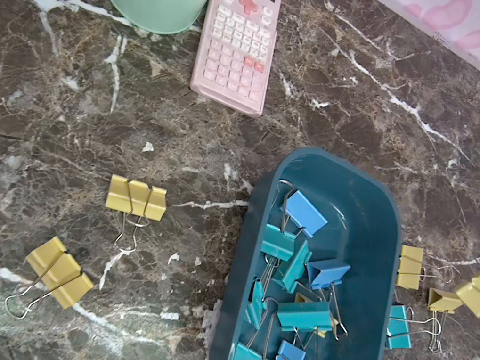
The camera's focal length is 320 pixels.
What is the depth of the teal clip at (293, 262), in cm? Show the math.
Real span ≈ 5.3 cm
Opposite edges: (282, 286), (306, 239)
Apparent span = sqrt((306 - 282)^2 + (286 - 239)^2) = 53 px
Depth = focal length * real span / apparent span = 320 * 5.3 / 53 = 32.0 cm
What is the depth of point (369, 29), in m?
0.423
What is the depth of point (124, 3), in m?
0.286
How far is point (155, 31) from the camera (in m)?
0.308
